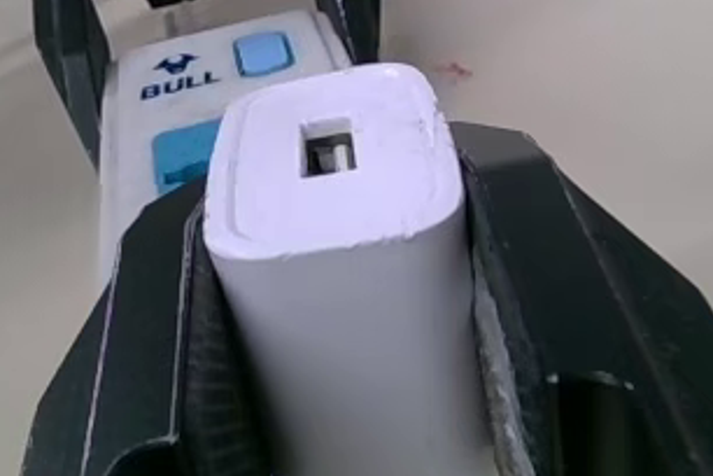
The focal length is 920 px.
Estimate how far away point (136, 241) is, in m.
0.081
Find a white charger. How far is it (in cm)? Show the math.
Pixel: (334, 222)
Edge pixels: (253, 361), (472, 326)
Size in pixels = √((472 − 253)² + (361 − 326)²) = 222 px
True size ≈ 1.9 cm
Depth = focal length × true size / size in pixels = 920 × 1.9 / 222 = 7.9 cm
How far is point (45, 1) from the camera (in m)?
0.224
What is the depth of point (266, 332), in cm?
7.6
